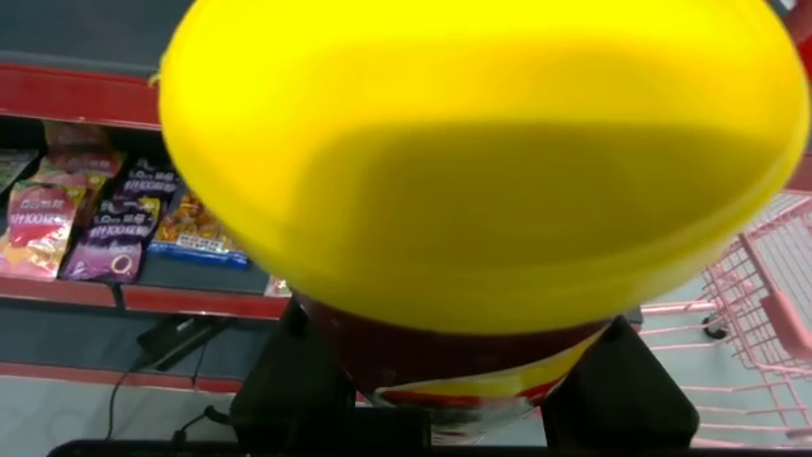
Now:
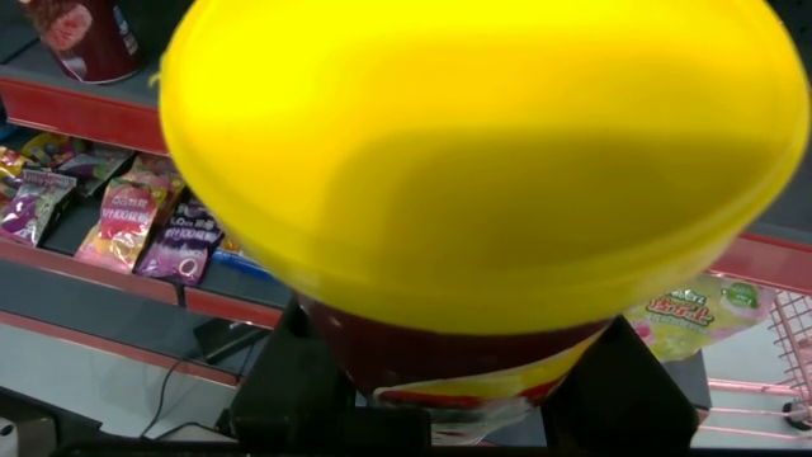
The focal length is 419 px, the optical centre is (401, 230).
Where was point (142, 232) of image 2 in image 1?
[63, 235]
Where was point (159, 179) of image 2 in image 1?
[73, 178]
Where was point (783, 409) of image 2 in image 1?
[702, 322]
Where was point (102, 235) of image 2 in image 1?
[13, 243]
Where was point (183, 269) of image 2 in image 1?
[116, 267]
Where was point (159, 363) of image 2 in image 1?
[102, 379]
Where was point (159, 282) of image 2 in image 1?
[90, 284]
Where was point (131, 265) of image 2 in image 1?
[54, 271]
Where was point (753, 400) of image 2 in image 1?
[679, 321]
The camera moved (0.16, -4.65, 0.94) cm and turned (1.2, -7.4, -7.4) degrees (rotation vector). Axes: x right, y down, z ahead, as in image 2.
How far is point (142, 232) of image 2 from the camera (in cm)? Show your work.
In image 1: (63, 235)
Lens distortion: small
Corrected for the turn = (63, 235) rotated by (-1.2, 7.4, 7.4) degrees = (146, 206)
Parallax in y = 206 - 232 = -26 px
Pixels from centre = 206 - 230 = -24 px
Depth = (focal length * move down - pixels from centre * move ahead) / parallax = (419 * (-4.65) - (-24) * 0.94) / (-26) = (-1948.35 - (-22.56)) / (-26) = -1925.79 / (-26) = 74.1 cm
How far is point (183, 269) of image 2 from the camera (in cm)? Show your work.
In image 1: (116, 267)
Lens distortion: small
Corrected for the turn = (116, 267) rotated by (-1.2, 7.4, 7.4) degrees = (186, 242)
Parallax in y = 242 - 269 = -27 px
Pixels from centre = 242 - 230 = 12 px
Depth = (focal length * move down - pixels from centre * move ahead) / parallax = (419 * (-4.65) - 12 * 0.94) / (-27) = (-1948.35 - 11.28) / (-27) = -1959.63 / (-27) = 72.6 cm
